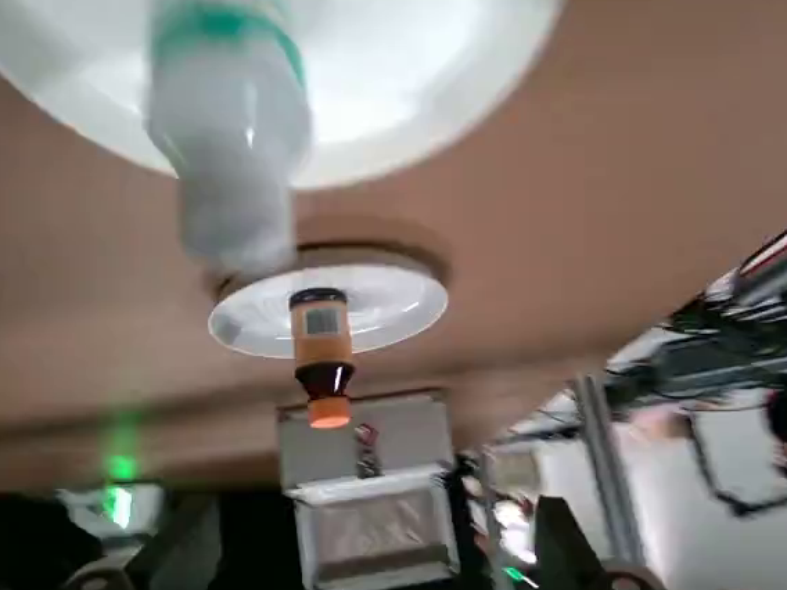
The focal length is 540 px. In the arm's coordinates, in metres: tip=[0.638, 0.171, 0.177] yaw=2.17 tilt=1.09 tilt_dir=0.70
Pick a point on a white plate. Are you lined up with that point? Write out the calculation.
White plate: at (409, 67)
Going straight down, the gripper lands at: (313, 85)
Gap right in the image ≈ 0.039 m
Gap up in the image ≈ 0.004 m
Image right, in the arm's axes = (cos(yaw), sin(yaw)) = (cos(2.17), sin(2.17)) = (-0.564, 0.826)
Image up, in the arm's axes = (-sin(yaw), cos(yaw)) = (-0.826, -0.564)
Move = gap right · image right + gap up · image up = 0.039 · (-0.564, 0.826) + 0.004 · (-0.826, -0.564) = (-0.025, 0.030) m
New position = tip + move = (0.638, 0.171) + (-0.025, 0.030) = (0.613, 0.201) m
Length of the move = √((-0.025)² + 0.030²) = 0.039 m
Lined up (within 0.02 m)? 0.039 ≥ 0.02, so no
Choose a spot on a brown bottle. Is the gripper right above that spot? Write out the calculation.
Brown bottle: at (319, 312)
Going straight down, the gripper lands at: (313, 85)
Gap right in the image ≈ -0.034 m
Gap up in the image ≈ -0.200 m
Image right, in the arm's axes = (cos(yaw), sin(yaw)) = (cos(2.17), sin(2.17)) = (-0.564, 0.826)
Image up, in the arm's axes = (-sin(yaw), cos(yaw)) = (-0.826, -0.564)
Move = gap right · image right + gap up · image up = -0.034 · (-0.564, 0.826) + (-0.200) · (-0.826, -0.564) = (0.184, 0.085) m
New position = tip + move = (0.638, 0.171) + (0.184, 0.085) = (0.822, 0.256) m
Length of the move = √(0.184² + 0.085²) = 0.203 m
Lined up (within 0.02 m)? 0.203 ≥ 0.02, so no
